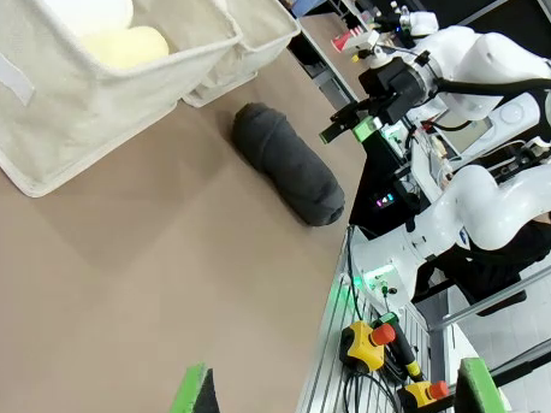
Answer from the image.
(1) Ignore everything else; how wide is the dark charcoal towel, in inches? No need to be exact.
Solution: approx. 3 inches
(2) Longest visible extent of the dark charcoal towel, in inches? No need to be exact.
Solution: approx. 8 inches
